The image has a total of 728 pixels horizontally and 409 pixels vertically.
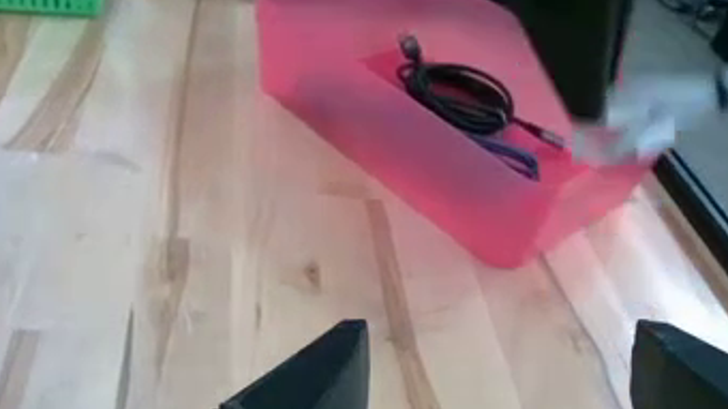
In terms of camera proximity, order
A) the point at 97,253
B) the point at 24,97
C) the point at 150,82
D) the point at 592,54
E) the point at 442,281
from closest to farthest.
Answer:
the point at 592,54 < the point at 97,253 < the point at 442,281 < the point at 24,97 < the point at 150,82

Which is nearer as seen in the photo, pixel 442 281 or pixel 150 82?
pixel 442 281

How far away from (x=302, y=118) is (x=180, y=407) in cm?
23.1

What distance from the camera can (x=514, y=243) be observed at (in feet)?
1.232

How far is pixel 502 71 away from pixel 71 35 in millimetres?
310

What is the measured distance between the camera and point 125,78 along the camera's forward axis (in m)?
0.482

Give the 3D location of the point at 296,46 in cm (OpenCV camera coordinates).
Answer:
(-4.0, -9.7, 44.0)

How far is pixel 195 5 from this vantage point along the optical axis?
0.592m

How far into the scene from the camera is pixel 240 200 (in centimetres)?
40.2

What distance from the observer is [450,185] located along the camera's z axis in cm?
39.2

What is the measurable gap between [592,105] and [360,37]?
0.308 metres

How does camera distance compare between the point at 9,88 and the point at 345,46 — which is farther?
the point at 345,46

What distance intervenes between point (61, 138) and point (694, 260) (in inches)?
15.71

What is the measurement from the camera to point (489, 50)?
1.781 ft

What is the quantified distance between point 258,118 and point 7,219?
0.167 meters

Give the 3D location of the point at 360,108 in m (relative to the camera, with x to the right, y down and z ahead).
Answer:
(0.000, -0.057, 0.420)

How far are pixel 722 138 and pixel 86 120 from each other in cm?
271.9

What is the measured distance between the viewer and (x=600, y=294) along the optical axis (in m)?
0.396

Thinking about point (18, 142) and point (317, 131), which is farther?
point (317, 131)

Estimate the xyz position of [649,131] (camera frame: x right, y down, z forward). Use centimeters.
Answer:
(11.3, -2.9, 26.5)

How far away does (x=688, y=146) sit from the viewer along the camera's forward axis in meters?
2.502

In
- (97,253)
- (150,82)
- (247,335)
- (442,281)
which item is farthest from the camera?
(150,82)

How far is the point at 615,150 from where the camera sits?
27.2cm
